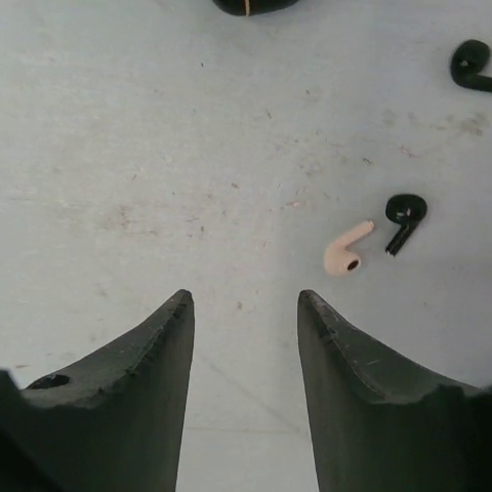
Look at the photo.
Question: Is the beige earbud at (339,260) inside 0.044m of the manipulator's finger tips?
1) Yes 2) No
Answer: 2)

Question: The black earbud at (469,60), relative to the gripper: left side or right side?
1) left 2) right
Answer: 2)

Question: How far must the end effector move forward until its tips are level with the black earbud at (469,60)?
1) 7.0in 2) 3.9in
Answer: 2)

